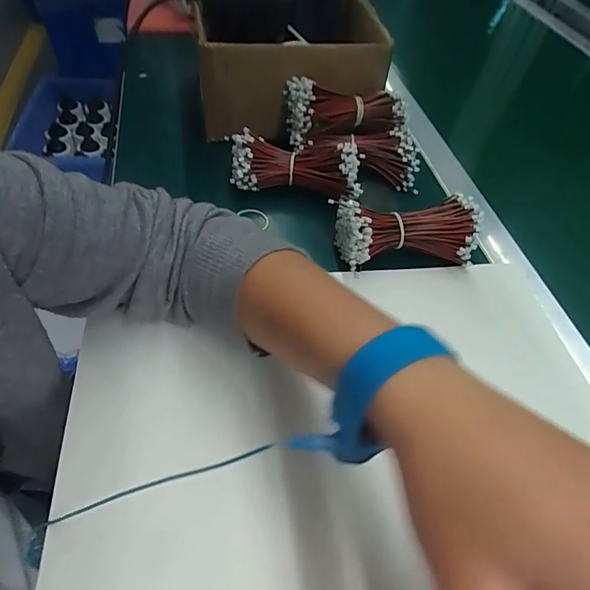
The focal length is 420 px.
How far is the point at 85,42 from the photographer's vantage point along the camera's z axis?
4.212ft

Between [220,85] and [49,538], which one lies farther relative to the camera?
[220,85]

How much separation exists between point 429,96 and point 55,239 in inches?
38.23

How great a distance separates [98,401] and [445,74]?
888 millimetres

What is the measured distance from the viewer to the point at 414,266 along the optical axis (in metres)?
0.387

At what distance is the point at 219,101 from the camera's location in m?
0.456

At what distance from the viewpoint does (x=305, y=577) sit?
0.246 metres

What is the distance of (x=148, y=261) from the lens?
261 mm

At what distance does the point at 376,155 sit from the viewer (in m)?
0.446

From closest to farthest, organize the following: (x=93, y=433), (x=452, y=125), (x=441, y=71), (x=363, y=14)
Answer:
(x=93, y=433) < (x=363, y=14) < (x=441, y=71) < (x=452, y=125)

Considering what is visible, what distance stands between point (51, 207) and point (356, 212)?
0.746 ft

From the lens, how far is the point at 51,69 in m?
1.396

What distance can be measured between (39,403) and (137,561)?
11.4 centimetres

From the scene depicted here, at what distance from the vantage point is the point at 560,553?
0.368 ft

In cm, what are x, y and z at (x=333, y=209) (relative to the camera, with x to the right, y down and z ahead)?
(3.6, -7.9, 38.7)

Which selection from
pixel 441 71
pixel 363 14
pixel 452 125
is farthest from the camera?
pixel 452 125

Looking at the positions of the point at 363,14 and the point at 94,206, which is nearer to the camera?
the point at 94,206

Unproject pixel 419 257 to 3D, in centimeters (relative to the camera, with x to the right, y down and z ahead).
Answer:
(11.4, -3.5, 38.6)

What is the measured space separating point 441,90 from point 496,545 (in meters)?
1.026

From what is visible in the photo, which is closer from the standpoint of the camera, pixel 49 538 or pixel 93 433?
pixel 49 538

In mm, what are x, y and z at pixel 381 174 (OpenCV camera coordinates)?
(93, -129, 450)

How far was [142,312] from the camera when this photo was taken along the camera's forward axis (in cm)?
28.6

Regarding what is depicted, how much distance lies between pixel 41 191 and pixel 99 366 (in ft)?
0.421
